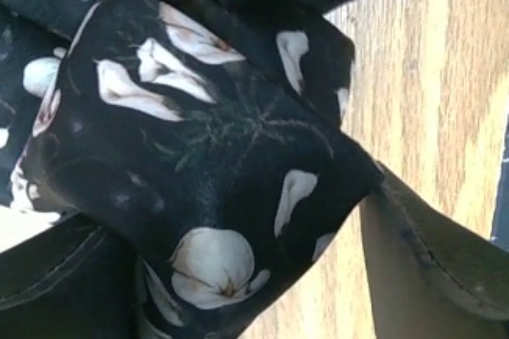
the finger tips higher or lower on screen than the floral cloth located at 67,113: lower
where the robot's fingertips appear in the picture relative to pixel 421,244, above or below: above
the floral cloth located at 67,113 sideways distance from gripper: left 32 mm
